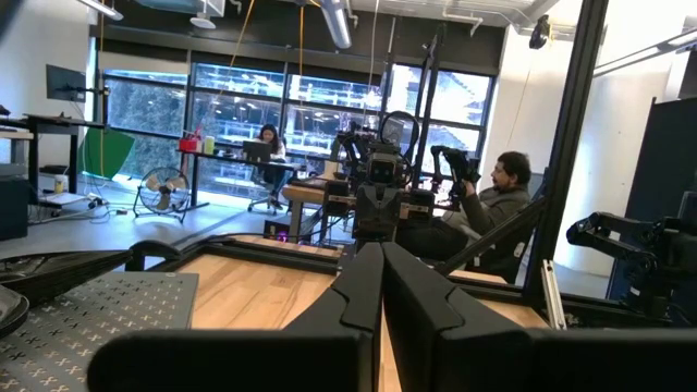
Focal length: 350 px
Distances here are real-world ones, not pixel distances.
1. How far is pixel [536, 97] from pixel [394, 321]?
That's roughly 16.2 feet.
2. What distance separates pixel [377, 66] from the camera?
I'd say 15.1 feet.
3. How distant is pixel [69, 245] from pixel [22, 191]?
Looks like 1.9 feet.
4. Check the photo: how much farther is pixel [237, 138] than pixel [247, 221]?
2.1 feet.
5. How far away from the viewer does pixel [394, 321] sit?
Depth: 0.3 feet.
